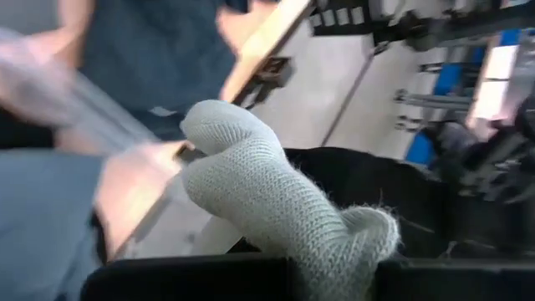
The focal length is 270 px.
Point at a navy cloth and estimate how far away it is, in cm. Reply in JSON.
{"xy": [159, 58], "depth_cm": 27.0}
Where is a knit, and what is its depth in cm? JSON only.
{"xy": [244, 183], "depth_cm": 7.6}
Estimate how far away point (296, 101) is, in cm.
217.2
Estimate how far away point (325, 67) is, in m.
2.419
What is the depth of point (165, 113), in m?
0.292
